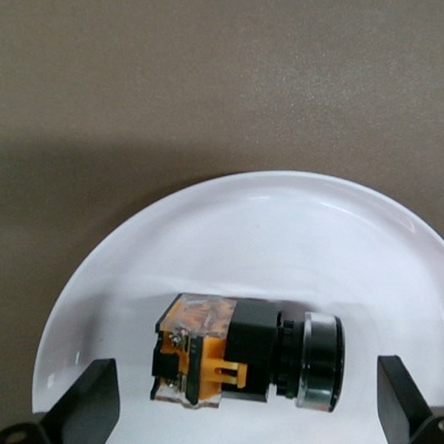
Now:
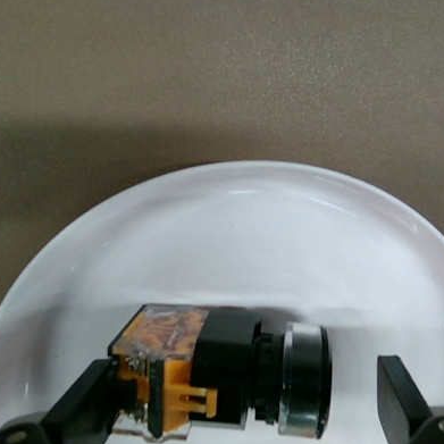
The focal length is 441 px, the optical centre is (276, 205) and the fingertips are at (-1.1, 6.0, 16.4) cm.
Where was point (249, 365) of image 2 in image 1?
[274, 346]
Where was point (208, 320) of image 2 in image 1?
[237, 308]
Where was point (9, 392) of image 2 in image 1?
[63, 367]
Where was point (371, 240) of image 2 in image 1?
[379, 242]
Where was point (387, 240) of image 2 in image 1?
[393, 242]
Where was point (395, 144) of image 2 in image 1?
[400, 159]
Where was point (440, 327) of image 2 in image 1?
[438, 320]
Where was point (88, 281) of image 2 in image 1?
[132, 273]
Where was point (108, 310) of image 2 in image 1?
[149, 298]
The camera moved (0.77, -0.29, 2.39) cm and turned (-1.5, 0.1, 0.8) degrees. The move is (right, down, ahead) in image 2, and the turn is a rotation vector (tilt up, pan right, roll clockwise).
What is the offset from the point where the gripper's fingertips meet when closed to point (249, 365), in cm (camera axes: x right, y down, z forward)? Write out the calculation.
Same point in image 1: (274, 346)
Lens distortion: small
Corrected for the turn = (274, 346) rotated by (1.5, -0.1, -0.8) degrees = (275, 333)
Parallax in y = 333 - 365 = -32 px
Pixels from centre = 333 - 205 = 128 px
Depth = (focal length * move down - pixels from centre * move ahead) / parallax = (441 * (-0.29) - 128 * 2.39) / (-32) = (-127.89 - 305.92) / (-32) = -433.81 / (-32) = 13.6 cm
Right of the camera = (x - centre x) * depth / focal length = (249 - 276) * 13.6 / 441 = -0.8 cm
Down from the camera = (y - centre y) * depth / focal length = (365 - 205) * 13.6 / 441 = 4.9 cm
From the fingertips = (right, down, depth) - fingertips = (-0.8, 4.9, 13.6) - (-1.1, 6.0, 16.4) = (0.3, -1.1, -2.8) cm
Between the fingers? maybe
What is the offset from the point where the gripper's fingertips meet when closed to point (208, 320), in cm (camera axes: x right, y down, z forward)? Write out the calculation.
Same point in image 1: (237, 308)
Lens distortion: small
Corrected for the turn = (237, 308) rotated by (1.5, -0.1, -0.8) degrees = (238, 296)
Parallax in x = 238 - 208 = 30 px
Pixels from centre = 238 - 276 = -38 px
Depth = (focal length * move right - pixels from centre * move ahead) / parallax = (441 * 0.77 - (-38) * 2.39) / 30 = (339.57 - (-90.82)) / 30 = 430.39 / 30 = 14.3 cm
Right of the camera = (x - centre x) * depth / focal length = (208 - 276) * 14.3 / 441 = -2.2 cm
Down from the camera = (y - centre y) * depth / focal length = (320 - 205) * 14.3 / 441 = 3.7 cm
From the fingertips = (right, down, depth) - fingertips = (-2.2, 3.7, 14.3) - (-1.1, 6.0, 16.4) = (-1.1, -2.3, -2.1) cm
Between the fingers? no
